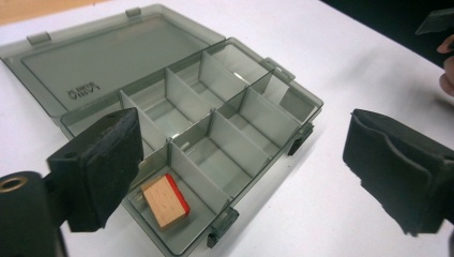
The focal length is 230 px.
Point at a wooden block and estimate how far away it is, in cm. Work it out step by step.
Location: (167, 203)
Edge pixels: (155, 179), (176, 220)
Apparent size = √((176 − 155)² + (220 − 179)²) = 46 px
Actual size ≈ 3.5 cm
Distance = focal length × actual size / apparent size = 230 × 3.5 / 46 = 17.5 cm
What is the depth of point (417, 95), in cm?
36.2
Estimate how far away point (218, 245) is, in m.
0.176
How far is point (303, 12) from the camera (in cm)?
45.0
